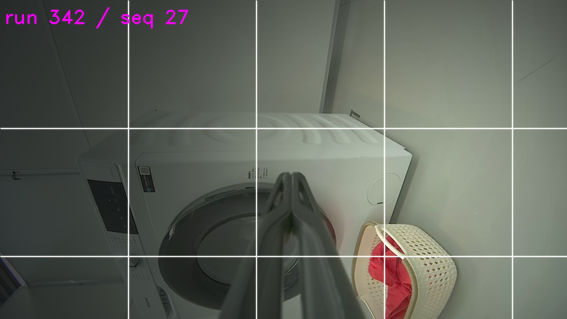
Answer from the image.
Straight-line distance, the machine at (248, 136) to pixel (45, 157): 1.044 meters.
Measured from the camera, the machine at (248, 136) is 0.622 meters away.
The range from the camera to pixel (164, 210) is 0.535 meters.
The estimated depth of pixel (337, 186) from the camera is 0.556 meters.
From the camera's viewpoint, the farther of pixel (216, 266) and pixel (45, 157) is pixel (45, 157).
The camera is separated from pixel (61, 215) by 1.046 meters.
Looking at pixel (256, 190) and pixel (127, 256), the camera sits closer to pixel (256, 190).
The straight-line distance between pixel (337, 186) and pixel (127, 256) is 0.619 meters.
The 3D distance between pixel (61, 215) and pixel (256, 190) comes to 1.199 meters.
